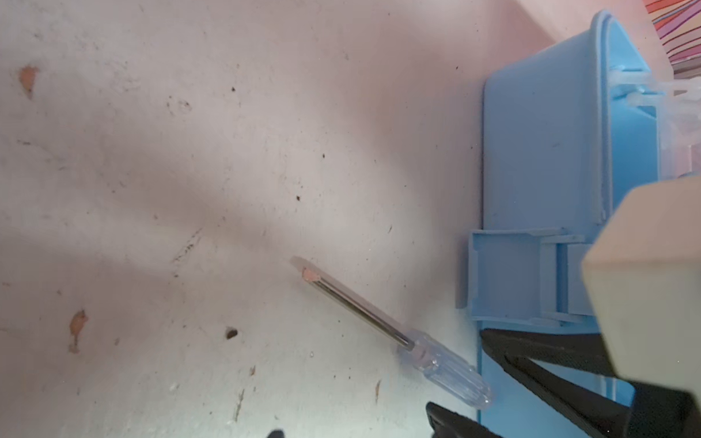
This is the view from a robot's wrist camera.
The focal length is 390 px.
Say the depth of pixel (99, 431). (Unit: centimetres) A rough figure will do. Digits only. 11
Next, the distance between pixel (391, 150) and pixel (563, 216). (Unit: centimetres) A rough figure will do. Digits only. 9
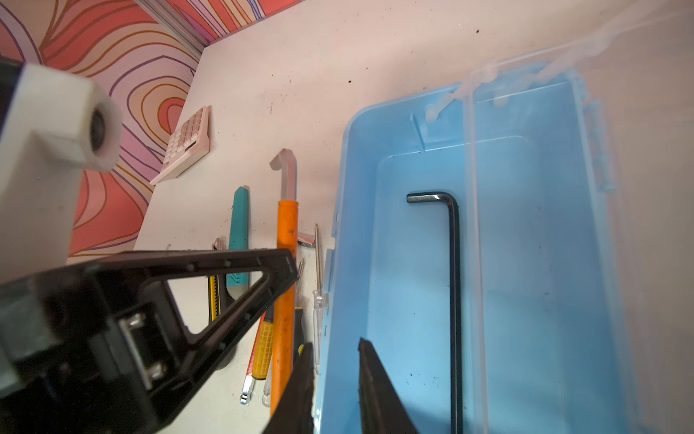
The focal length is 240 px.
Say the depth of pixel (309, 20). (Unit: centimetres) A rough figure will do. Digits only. 42
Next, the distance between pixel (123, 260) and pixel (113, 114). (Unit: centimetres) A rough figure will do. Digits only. 7
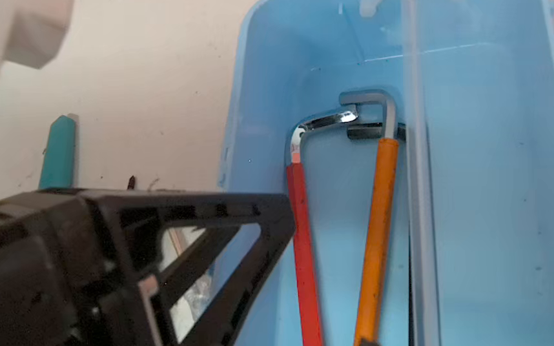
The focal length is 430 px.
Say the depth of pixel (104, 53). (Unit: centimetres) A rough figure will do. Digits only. 40
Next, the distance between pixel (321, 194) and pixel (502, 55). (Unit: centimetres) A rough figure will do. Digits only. 13
